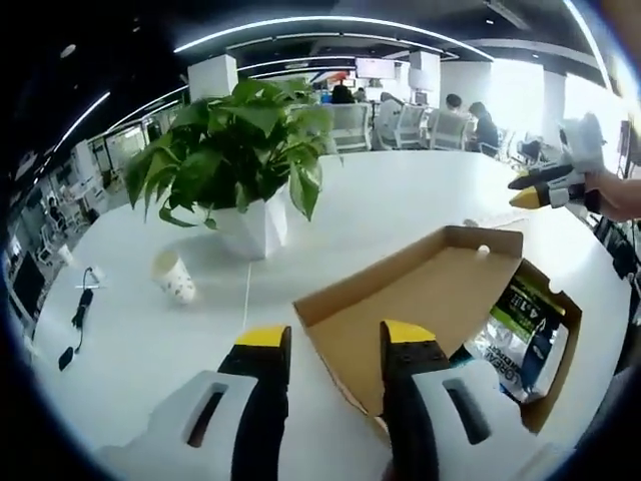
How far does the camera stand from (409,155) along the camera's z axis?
83.8 cm

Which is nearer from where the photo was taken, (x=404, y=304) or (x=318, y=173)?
(x=404, y=304)

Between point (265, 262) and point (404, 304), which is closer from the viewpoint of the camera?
point (404, 304)

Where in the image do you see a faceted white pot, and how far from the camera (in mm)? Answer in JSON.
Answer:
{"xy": [250, 224], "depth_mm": 330}

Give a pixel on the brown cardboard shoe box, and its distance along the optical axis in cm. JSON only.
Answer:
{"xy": [451, 301], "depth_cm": 21.3}

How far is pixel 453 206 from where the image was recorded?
49.3 centimetres

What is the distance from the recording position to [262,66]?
446.5 centimetres

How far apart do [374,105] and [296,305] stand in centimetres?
329.0

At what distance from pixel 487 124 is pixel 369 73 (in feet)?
6.379

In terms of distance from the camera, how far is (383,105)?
8.177 feet

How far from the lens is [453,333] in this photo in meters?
0.165

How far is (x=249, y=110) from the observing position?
17.9 cm

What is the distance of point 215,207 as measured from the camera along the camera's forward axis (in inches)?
10.70

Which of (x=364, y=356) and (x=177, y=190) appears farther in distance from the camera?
(x=177, y=190)

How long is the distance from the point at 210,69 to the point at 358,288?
5.641 meters

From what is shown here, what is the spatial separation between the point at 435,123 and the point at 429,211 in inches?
99.16

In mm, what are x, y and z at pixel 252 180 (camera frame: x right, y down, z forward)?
(-106, -72, 276)

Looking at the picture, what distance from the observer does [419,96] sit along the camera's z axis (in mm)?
3069

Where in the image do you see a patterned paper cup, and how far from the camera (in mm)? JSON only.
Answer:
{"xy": [174, 277], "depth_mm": 263}

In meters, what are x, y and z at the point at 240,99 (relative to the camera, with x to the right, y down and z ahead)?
(-0.107, -0.160, 0.203)
